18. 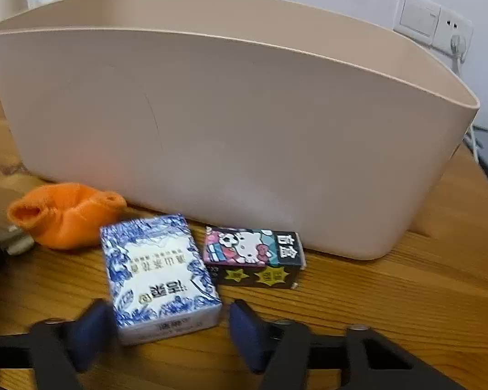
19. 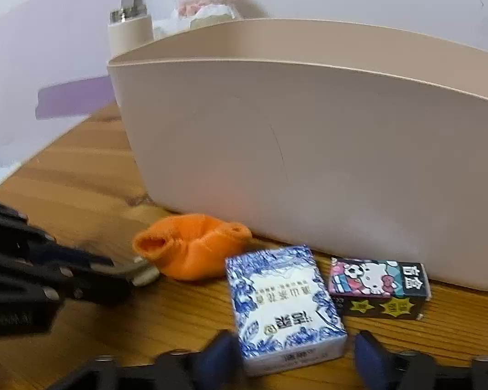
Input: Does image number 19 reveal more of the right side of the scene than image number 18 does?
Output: no
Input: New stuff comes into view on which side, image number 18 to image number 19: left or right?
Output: left
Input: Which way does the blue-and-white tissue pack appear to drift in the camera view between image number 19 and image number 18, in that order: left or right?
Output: left
